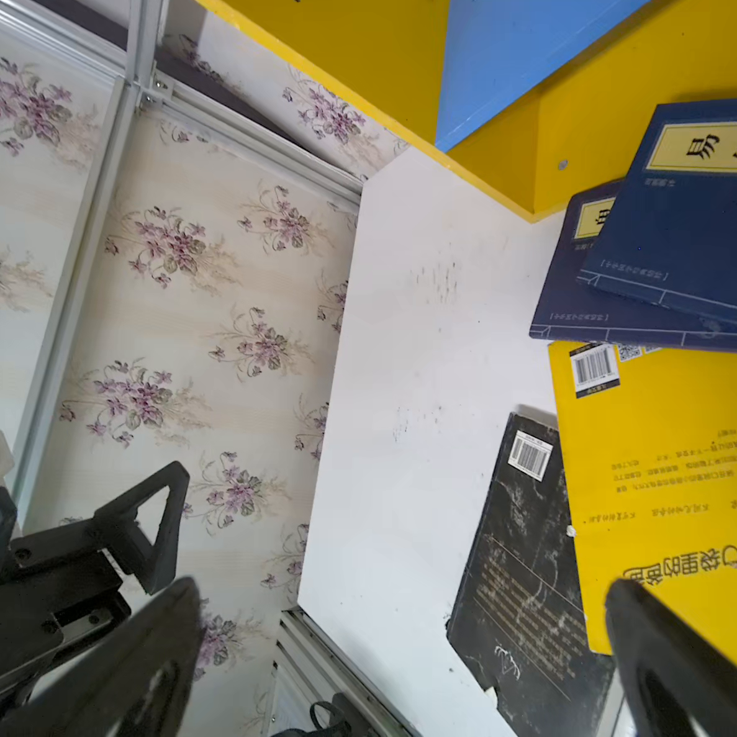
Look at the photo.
Which way, right or left, should you tell someone standing in front of the camera and facing it to turn so the blue board at 514,34 is straight ahead? -> left
If rows were numbered upward starting from the bottom edge, which of the yellow book at 705,513 or the navy blue book at 717,241 would be in a higher-numbered row? -> the navy blue book
To approach the yellow book at 705,513, should a gripper at the image's centre head left or right in the picture? -> right
Pulling the blue board at 514,34 toward the side edge of the photo it's closest to: left or right? -> right
